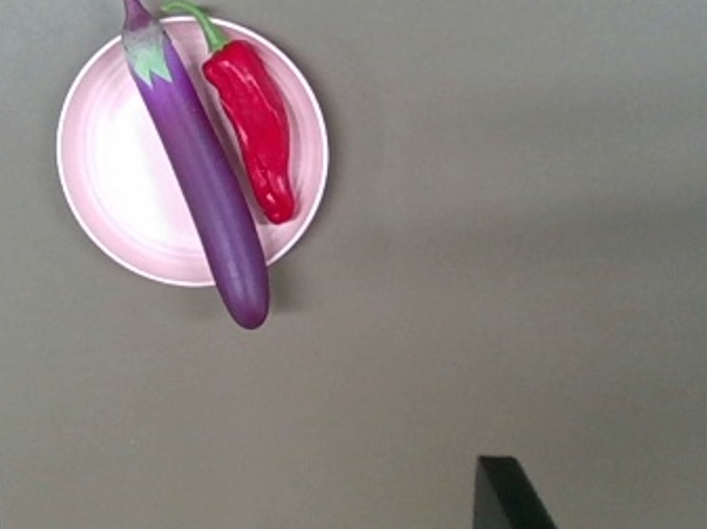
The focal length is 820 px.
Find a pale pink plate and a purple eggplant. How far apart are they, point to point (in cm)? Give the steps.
Pale pink plate: at (108, 177), depth ≈ 61.0 cm
Purple eggplant: at (200, 181), depth ≈ 55.8 cm
Difference across the image ≈ 7.5 cm
Depth difference = 61.0 − 55.8 = 5.2 cm
Distance = √(difference across the image² + depth difference²) = √(7.5² + 5.2²) = 9.1 cm
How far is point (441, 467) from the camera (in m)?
0.66
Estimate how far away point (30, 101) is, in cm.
61.3
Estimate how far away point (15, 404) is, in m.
0.66
